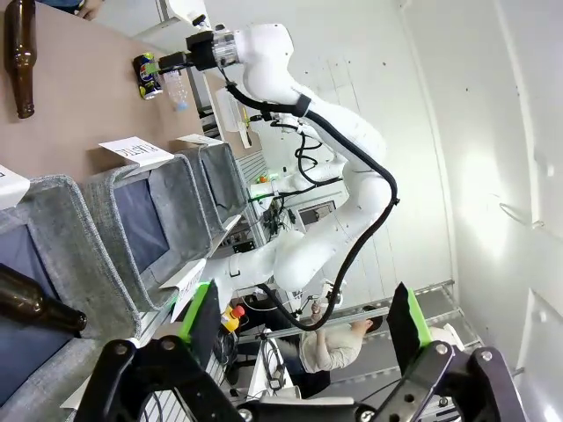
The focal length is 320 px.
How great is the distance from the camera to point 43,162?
1.243 feet

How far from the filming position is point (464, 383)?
0.084 m

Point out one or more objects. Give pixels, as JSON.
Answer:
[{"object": "dark can", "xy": [148, 74]}]

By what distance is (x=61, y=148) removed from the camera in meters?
0.419

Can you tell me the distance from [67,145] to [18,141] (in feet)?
0.357

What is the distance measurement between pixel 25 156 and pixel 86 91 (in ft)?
0.733

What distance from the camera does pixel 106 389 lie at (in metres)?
0.072

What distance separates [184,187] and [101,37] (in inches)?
16.84

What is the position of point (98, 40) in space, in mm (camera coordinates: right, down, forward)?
(-432, -427, 542)

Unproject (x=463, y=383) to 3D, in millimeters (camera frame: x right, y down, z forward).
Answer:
(57, 51, 84)

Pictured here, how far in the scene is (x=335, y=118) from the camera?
63.3cm

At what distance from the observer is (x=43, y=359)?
259 mm

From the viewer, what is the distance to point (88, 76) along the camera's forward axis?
1.650 feet

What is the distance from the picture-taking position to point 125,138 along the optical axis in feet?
1.967
